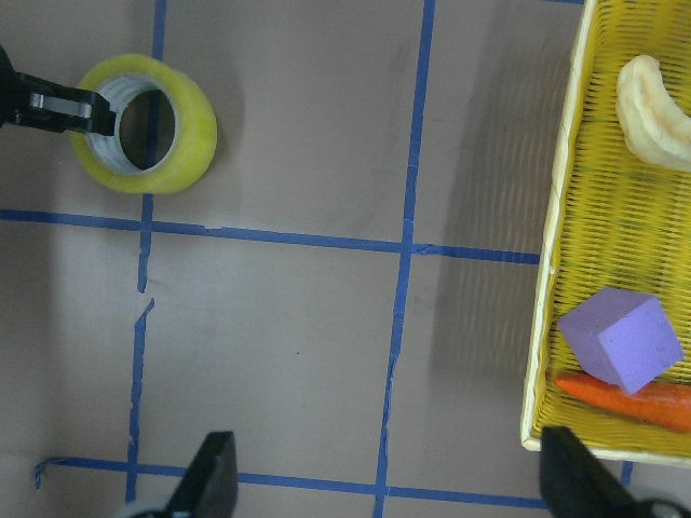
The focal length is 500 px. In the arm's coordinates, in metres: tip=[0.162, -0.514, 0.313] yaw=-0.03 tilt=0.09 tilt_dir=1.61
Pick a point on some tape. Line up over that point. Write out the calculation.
Tape: at (125, 76)
Spot straight below the gripper: (364, 313)
Error right in the image ≈ -0.193 m
Error up in the image ≈ 0.209 m
Image right, in the arm's axes = (cos(yaw), sin(yaw)) = (cos(-0.03), sin(-0.03)) = (1.000, -0.030)
Image up, in the arm's axes = (-sin(yaw), cos(yaw)) = (0.030, 1.000)
Move = error right · image right + error up · image up = -0.193 · (1.000, -0.030) + 0.209 · (0.030, 1.000) = (-0.187, 0.215) m
New position = tip + move = (0.162, -0.514) + (-0.187, 0.215) = (-0.025, -0.299) m
Distance to move = √((-0.187)² + 0.215²) = 0.285 m
Lined up before moving (within 0.02 m)? 0.285 ≥ 0.02, so no
